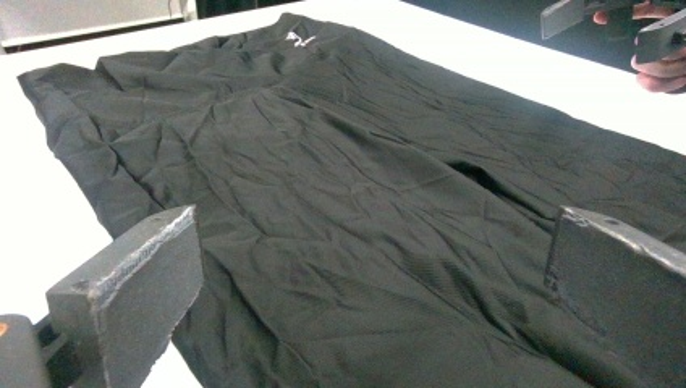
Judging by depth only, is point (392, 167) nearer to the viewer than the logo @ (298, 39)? Yep.
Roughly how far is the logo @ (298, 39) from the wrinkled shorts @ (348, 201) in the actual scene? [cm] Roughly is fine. 26 centimeters.
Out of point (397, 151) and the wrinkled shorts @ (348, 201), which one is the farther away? Point (397, 151).
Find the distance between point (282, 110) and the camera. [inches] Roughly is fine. 11 inches.
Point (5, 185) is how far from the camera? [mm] 202 millimeters.
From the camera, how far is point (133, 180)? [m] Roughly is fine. 0.20 meters.
